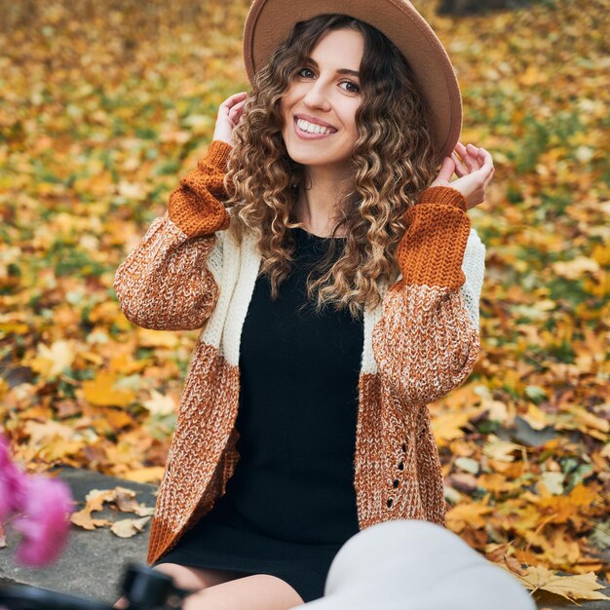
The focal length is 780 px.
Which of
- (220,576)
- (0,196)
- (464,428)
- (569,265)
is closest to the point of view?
(220,576)

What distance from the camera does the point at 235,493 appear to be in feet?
6.76

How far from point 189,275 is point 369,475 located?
0.67 metres

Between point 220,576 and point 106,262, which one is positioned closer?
point 220,576

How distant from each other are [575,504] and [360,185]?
4.69 feet

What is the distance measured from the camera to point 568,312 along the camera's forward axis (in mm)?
3850

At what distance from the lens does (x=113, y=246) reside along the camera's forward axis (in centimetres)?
466

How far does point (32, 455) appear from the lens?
2.86 m

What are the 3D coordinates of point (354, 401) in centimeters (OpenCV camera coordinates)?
(12, 24, 193)

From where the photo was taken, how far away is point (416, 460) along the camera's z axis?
206cm

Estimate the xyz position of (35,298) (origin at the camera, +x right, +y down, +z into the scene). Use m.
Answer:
(-1.38, -0.03, 3.99)

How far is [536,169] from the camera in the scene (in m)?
5.21

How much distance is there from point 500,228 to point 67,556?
10.4 ft

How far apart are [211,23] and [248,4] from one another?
64 cm

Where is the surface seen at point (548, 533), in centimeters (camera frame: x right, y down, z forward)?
(83, 78, 264)

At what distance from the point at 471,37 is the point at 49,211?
5.13 m

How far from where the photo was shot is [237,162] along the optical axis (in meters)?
2.10

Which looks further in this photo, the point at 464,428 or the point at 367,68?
the point at 464,428

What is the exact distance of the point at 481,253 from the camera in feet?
6.48

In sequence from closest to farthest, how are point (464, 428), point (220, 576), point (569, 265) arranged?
point (220, 576) < point (464, 428) < point (569, 265)

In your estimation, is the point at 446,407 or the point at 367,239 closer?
the point at 367,239

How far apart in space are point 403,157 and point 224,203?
481mm

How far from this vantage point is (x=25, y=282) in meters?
4.14
